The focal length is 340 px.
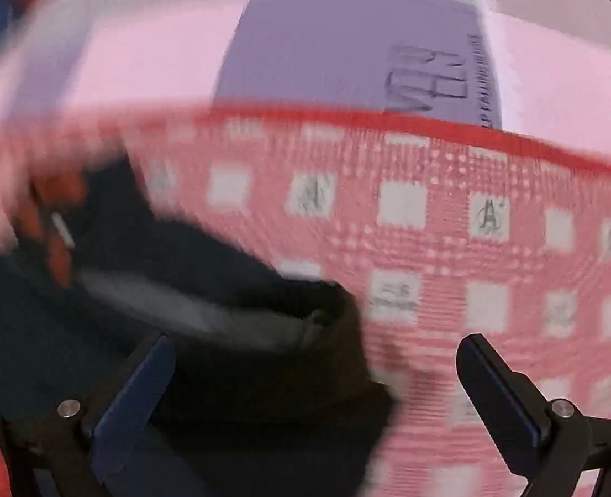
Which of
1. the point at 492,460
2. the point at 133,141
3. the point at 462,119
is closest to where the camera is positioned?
the point at 492,460

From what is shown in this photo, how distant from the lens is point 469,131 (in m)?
0.285

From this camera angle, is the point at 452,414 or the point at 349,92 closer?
the point at 452,414

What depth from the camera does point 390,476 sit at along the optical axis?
0.730 feet

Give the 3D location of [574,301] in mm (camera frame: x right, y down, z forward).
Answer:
(242, 50, 234)

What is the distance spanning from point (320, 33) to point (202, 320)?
33.3cm

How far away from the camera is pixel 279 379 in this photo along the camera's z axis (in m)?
0.238

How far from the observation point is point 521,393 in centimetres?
7.3

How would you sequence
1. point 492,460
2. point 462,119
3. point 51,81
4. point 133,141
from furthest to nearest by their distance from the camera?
point 51,81
point 133,141
point 462,119
point 492,460

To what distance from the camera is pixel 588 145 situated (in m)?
0.262

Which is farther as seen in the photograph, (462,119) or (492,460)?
(462,119)

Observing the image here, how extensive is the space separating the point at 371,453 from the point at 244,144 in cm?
30.1

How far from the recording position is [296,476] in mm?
226

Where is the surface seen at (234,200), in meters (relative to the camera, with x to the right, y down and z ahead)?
(-0.066, -0.044, 0.308)

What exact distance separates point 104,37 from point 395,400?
0.670m

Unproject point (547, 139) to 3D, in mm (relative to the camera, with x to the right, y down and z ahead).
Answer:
(249, -112, 272)

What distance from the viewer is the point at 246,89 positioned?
33.6 centimetres

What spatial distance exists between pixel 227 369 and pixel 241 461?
0.266ft

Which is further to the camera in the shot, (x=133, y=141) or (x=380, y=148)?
(x=133, y=141)

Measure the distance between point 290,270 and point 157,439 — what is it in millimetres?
194

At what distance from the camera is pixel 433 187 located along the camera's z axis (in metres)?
0.279

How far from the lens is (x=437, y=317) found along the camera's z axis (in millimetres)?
252

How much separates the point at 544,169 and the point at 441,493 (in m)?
0.313
